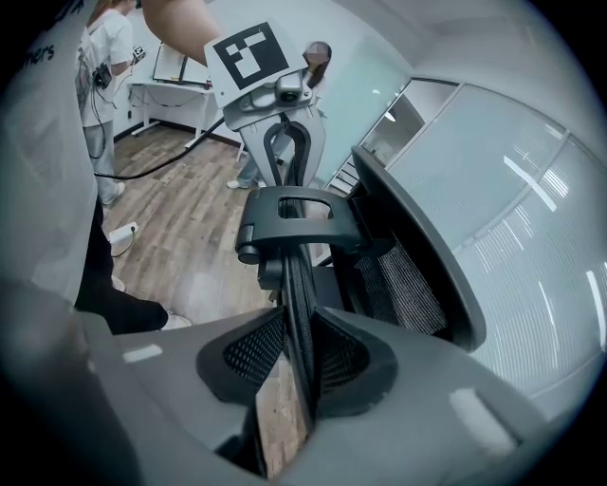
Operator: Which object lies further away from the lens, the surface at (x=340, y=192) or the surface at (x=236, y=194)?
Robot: the surface at (x=340, y=192)
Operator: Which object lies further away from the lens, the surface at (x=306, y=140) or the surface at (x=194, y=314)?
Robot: the surface at (x=194, y=314)
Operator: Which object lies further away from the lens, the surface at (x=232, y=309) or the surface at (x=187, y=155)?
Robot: the surface at (x=187, y=155)
